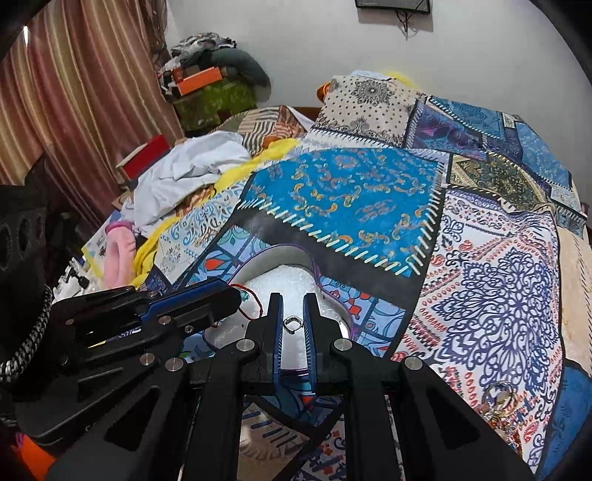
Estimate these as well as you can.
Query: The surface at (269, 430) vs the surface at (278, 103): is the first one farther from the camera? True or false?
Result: False
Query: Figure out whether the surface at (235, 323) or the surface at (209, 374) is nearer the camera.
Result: The surface at (209, 374) is nearer.
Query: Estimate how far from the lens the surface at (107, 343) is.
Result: 7.3 cm from the camera.
